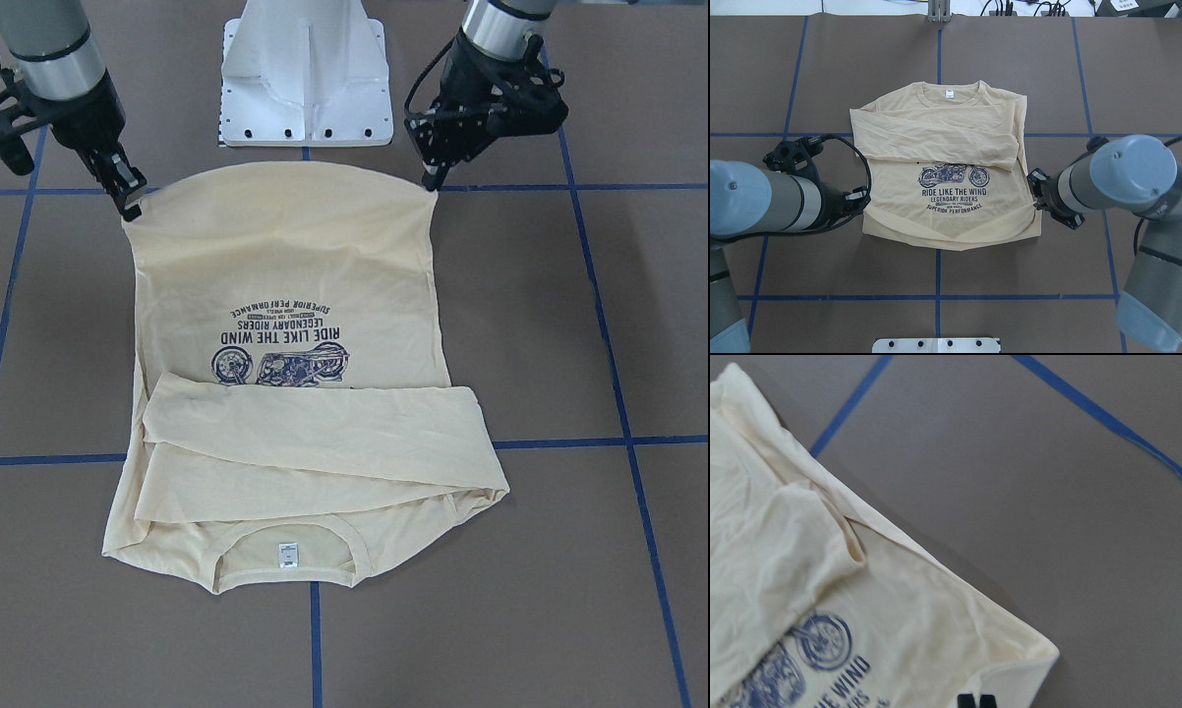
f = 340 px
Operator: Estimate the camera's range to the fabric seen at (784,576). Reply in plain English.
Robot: The fabric seen at (784,576) sits about 0.304 m away.
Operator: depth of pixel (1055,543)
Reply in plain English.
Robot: 0.276 m.
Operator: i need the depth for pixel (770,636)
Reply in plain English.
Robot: Approximately 0.289 m.
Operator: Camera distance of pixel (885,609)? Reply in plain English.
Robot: Close to 0.293 m.
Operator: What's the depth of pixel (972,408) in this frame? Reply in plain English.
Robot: 0.291 m, roughly.
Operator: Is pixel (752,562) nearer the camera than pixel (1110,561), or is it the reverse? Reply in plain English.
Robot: The closer one is pixel (1110,561).
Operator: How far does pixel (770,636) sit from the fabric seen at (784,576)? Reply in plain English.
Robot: Looks like 0.051 m.
